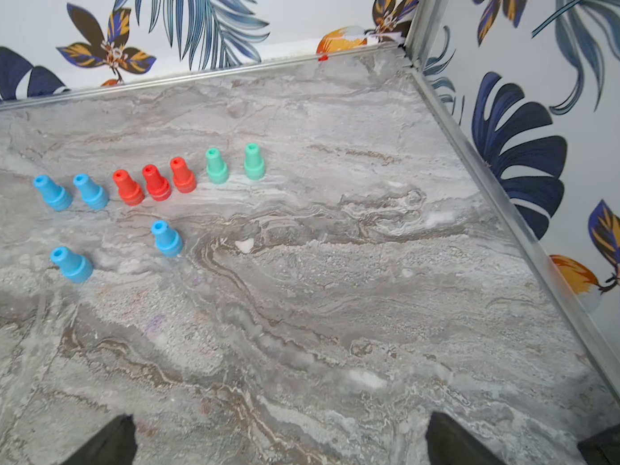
To be level with the red cap at (159, 188), the gripper must still advance 0.296 m.
Horizontally, the red cap at (159, 188) is offset from the gripper to the left.
